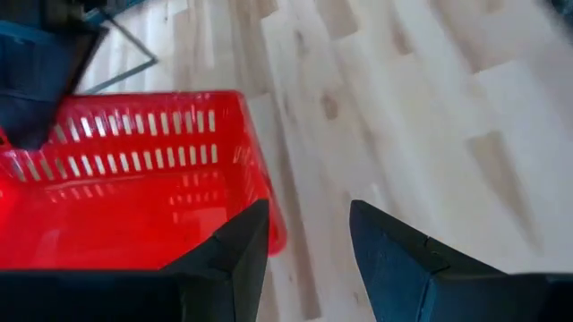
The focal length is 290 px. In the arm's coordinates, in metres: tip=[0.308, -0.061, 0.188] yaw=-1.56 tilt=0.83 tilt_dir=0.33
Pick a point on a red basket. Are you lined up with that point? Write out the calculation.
Red basket: pixel (144, 173)
Where the gripper would land, going straight down: (368, 264)
Error right in the picture ≈ -0.221 m
Error up in the picture ≈ 0.096 m
Picture right, in the arm's axes = (cos(yaw), sin(yaw)) = (cos(-1.56), sin(-1.56)) = (0.011, -1.000)
Picture up, in the arm's axes = (-sin(yaw), cos(yaw)) = (1.000, 0.011)
Move = error right * picture right + error up * picture up = -0.221 * (0.011, -1.000) + 0.096 * (1.000, 0.011) = (0.094, 0.222) m
Target = tip + move = (0.308, -0.061) + (0.094, 0.222) = (0.402, 0.161) m
Distance to move = sqrt(0.094^2 + 0.222^2) = 0.241 m
Lined up (within 0.02 m)? 0.241 >= 0.02, so no
